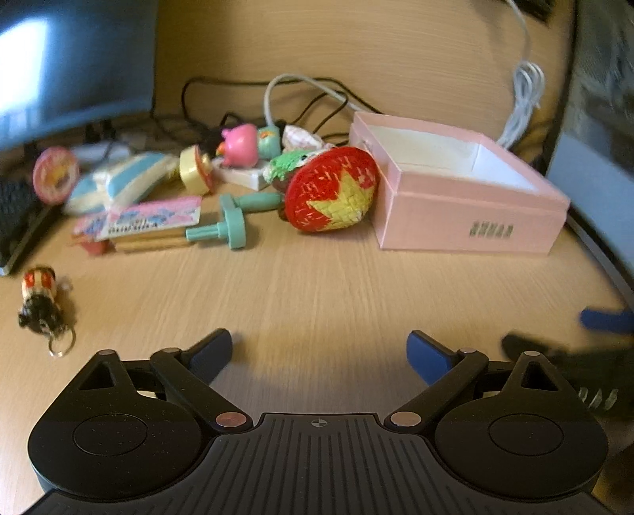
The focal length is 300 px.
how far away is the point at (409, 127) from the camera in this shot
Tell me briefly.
Looking through the camera, the point at (409, 127) is about 35.2cm away.
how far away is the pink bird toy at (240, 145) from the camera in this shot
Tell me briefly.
Looking through the camera, the pink bird toy at (240, 145) is about 29.5cm away.
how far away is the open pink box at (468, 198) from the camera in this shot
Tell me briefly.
Looking through the camera, the open pink box at (468, 198) is about 20.7cm away.
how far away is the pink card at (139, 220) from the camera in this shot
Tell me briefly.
Looking through the camera, the pink card at (139, 220) is about 20.0cm away.
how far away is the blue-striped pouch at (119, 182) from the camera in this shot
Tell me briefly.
Looking through the camera, the blue-striped pouch at (119, 182) is about 21.3cm away.
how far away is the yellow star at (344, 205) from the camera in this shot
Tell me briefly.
Looking through the camera, the yellow star at (344, 205) is about 21.3cm away.
